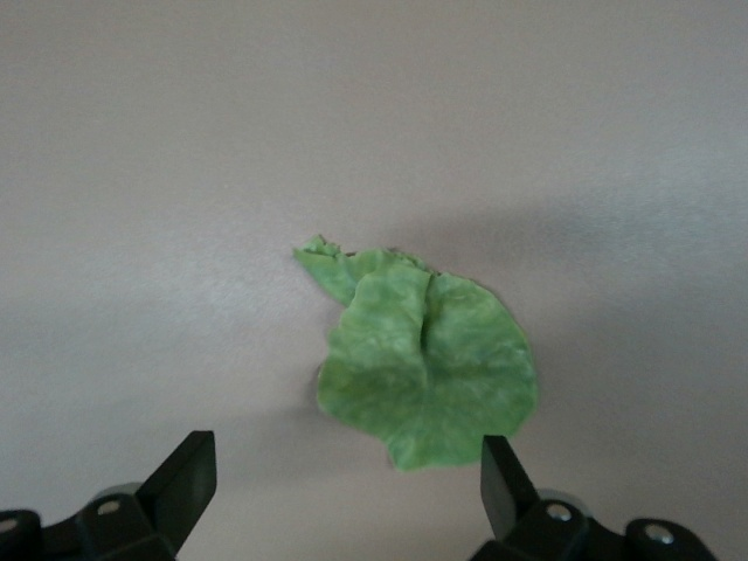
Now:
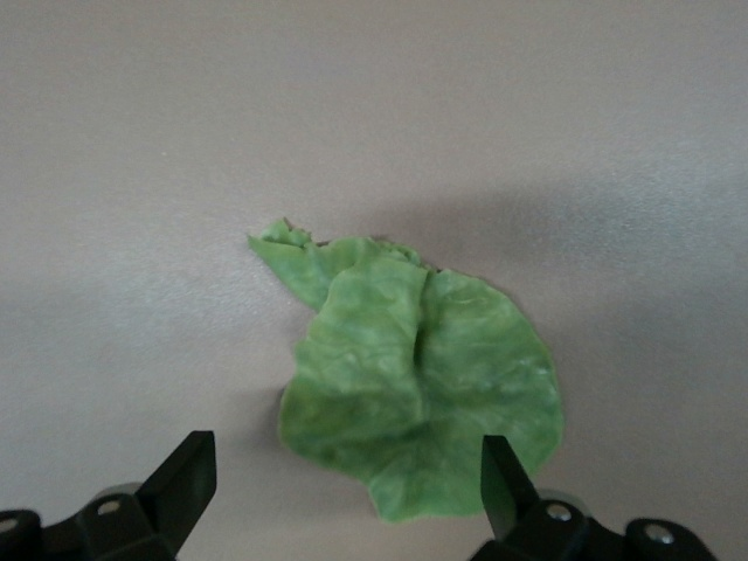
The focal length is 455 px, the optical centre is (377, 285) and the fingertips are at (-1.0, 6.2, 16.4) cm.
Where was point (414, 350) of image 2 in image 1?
[421, 334]
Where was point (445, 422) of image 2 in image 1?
[446, 389]
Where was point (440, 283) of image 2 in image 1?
[440, 283]
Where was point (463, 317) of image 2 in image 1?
[458, 309]
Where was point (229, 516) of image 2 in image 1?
[276, 468]
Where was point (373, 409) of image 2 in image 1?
[390, 380]
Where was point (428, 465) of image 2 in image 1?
[432, 424]
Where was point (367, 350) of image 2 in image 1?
[385, 334]
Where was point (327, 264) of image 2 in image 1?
[354, 270]
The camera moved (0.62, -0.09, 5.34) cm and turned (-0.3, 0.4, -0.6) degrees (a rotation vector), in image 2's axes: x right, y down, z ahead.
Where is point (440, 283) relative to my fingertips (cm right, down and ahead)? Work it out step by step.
Match in image 1: (440, 283)
Lens distortion: small
Corrected for the turn = (440, 283) rotated by (0.3, -0.4, 0.6) degrees = (437, 281)
Disparity in x = 437 − 440 = -3 px, too small to triangulate
Estimated depth ≈ 17.7 cm
Right of the camera = (x − centre x) × depth ÷ focal length = (440 − 377) × 17.7 ÷ 455 = 2.5 cm
Down from the camera = (y − centre y) × depth ÷ focal length = (283 − 285) × 17.7 ÷ 455 = -0.1 cm
From the fingertips = (right, down, depth) − fingertips = (2.5, -0.1, 17.7) − (-1.0, 6.2, 16.4) = (3.5, -6.3, 1.3) cm
Would the fingertips close on that exact spot? no
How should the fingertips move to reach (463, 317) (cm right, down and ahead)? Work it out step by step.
Match in image 1: (458, 309)
Lens distortion: small, but there's too little parallax to triangulate reliably
Estimated depth ≈ 17.3 cm
Right of the camera = (x − centre x) × depth ÷ focal length = (463 − 377) × 17.3 ÷ 455 = 3.3 cm
Down from the camera = (y − centre y) × depth ÷ focal length = (317 − 285) × 17.3 ÷ 455 = 1.2 cm
From the fingertips = (right, down, depth) − fingertips = (3.3, 1.2, 17.3) − (-1.0, 6.2, 16.4) = (4.3, -5.0, 0.9) cm
Would the fingertips close on that exact spot? no
